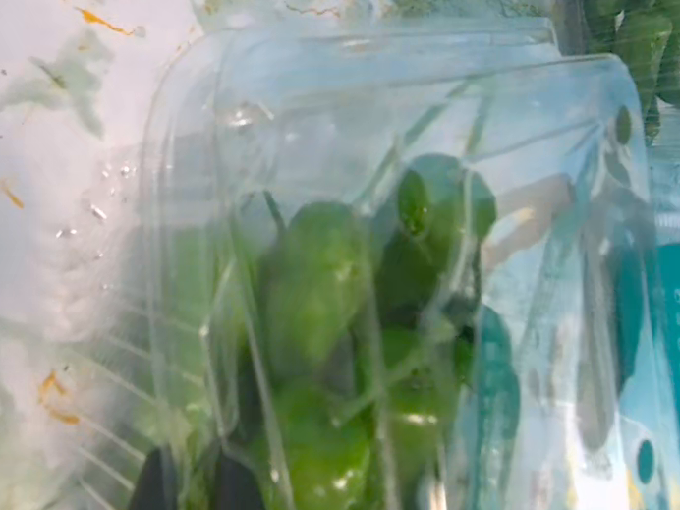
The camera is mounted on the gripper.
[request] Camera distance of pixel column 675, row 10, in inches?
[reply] About 13.7 in.
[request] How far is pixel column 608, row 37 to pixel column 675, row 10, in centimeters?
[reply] About 3.1 cm.
